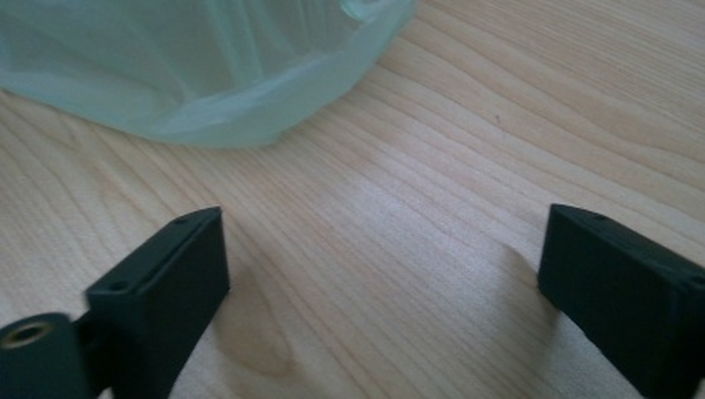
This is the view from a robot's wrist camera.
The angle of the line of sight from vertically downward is 27 degrees.
